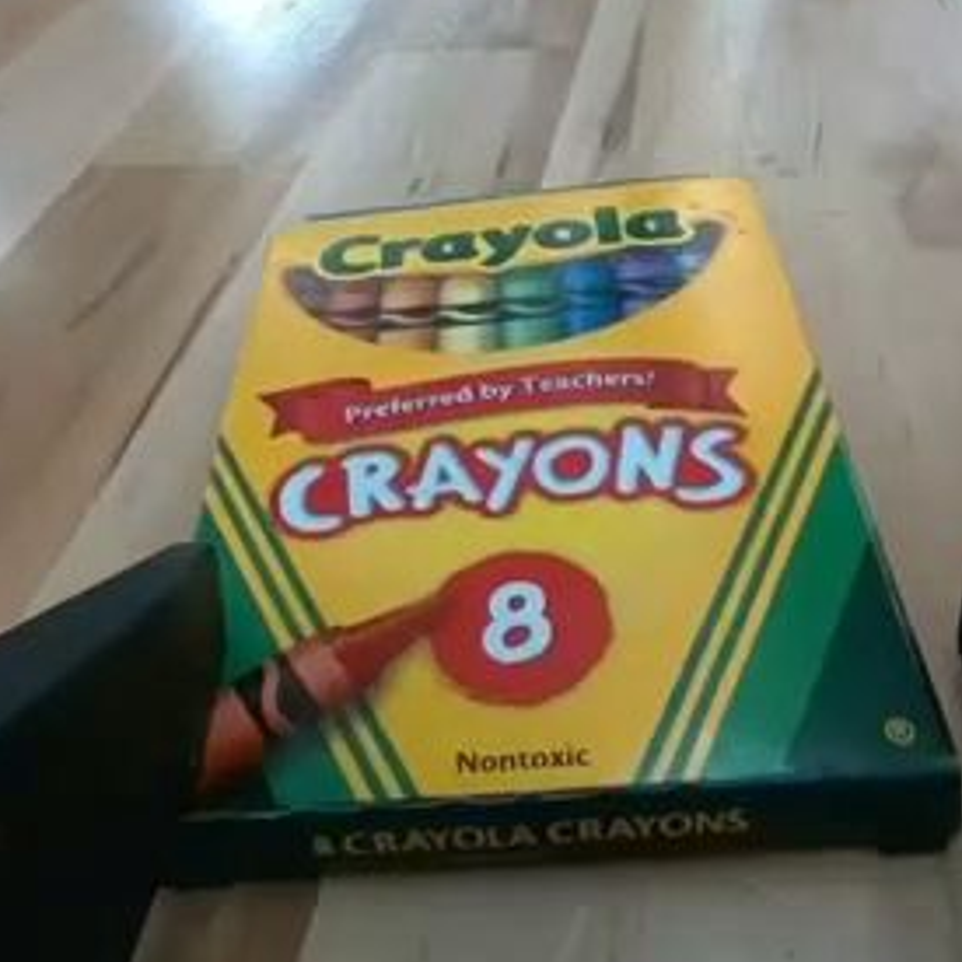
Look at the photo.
- What would you say the width of the face-up crayon box @ (575, 662) is?
- ~6.8 centimetres
- camera to the face-up crayon box @ (575, 662) distance pls
- ~10.4 centimetres
